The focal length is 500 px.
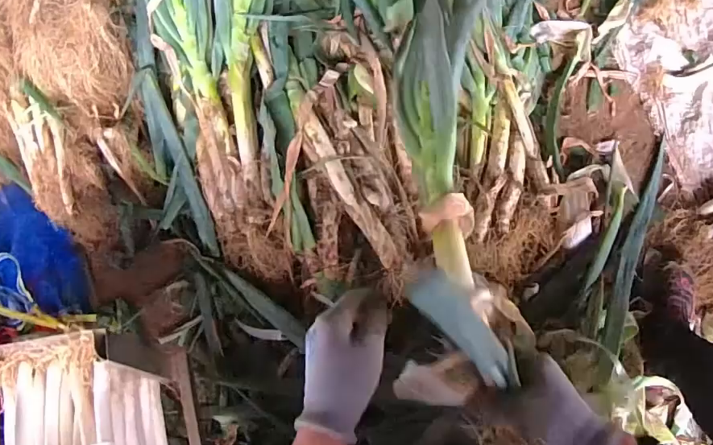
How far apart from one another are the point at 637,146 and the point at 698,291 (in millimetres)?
312

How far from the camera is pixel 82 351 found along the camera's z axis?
534mm

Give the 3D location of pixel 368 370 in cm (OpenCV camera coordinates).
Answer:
(0.7, 11.8, 38.5)

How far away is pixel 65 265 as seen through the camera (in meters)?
0.872

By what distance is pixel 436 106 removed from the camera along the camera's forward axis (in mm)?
533

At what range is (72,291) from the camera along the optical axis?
86.7 centimetres

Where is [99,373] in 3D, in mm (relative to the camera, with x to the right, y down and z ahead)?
(-319, 182, 526)

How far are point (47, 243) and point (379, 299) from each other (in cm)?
79.9

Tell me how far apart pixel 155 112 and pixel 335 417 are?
70.3 cm

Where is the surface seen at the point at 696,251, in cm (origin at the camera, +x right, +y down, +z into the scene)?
(59.4, 6.1, 72.5)

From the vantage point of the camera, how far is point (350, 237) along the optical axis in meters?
0.744

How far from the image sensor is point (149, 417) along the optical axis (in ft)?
1.998

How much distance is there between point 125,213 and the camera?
34.55 inches

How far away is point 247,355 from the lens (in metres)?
0.790

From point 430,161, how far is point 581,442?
31.2cm

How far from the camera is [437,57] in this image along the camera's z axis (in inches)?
23.31
